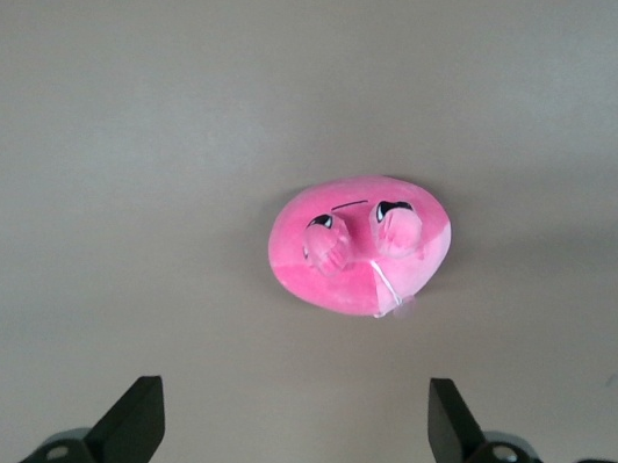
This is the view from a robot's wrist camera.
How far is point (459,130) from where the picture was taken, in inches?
20.4 inches, roughly.
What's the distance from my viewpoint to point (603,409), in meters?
The camera is 0.559 meters from point (603,409).
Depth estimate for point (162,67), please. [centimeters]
53.8 centimeters from the camera.
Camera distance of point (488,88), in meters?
Roughly 0.506 meters.
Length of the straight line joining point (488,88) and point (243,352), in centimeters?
The distance is about 44.2 centimeters.
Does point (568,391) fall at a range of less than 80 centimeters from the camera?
Yes.
